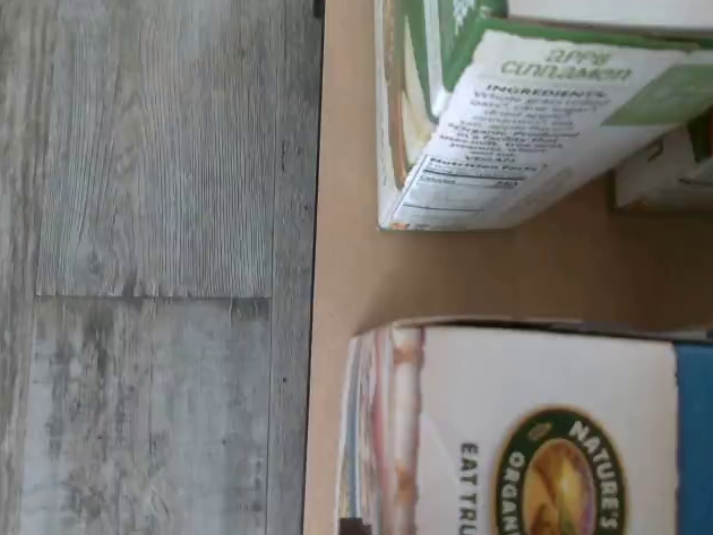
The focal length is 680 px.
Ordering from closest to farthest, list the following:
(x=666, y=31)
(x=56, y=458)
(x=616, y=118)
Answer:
1. (x=666, y=31)
2. (x=616, y=118)
3. (x=56, y=458)

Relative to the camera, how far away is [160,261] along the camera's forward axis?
393mm

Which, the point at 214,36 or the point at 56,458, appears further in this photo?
the point at 214,36

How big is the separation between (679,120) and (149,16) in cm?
34.0

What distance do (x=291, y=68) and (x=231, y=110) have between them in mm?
44

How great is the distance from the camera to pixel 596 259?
31.8 cm

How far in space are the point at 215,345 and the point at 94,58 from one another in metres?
0.18

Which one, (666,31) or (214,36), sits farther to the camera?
(214,36)

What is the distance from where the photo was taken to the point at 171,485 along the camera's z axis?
37.7cm

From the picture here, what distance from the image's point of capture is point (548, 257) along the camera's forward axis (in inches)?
12.52

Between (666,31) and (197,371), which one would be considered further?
(197,371)

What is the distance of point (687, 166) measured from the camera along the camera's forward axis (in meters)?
0.25

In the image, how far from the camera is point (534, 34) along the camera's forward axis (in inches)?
4.77

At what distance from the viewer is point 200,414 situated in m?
0.38

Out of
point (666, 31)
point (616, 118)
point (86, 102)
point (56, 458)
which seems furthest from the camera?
point (86, 102)

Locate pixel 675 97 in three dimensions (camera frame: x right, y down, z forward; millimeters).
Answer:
(69, -37, 149)

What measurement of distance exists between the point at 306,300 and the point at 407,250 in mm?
95

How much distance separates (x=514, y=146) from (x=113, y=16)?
319mm

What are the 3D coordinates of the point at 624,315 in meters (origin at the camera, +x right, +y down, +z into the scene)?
(0.124, 0.022, 0.314)

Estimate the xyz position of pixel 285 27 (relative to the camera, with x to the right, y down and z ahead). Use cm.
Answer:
(-4.2, -14.4, 41.5)

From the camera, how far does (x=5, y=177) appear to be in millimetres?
399

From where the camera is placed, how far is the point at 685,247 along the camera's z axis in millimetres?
319

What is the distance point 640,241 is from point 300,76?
8.47 inches
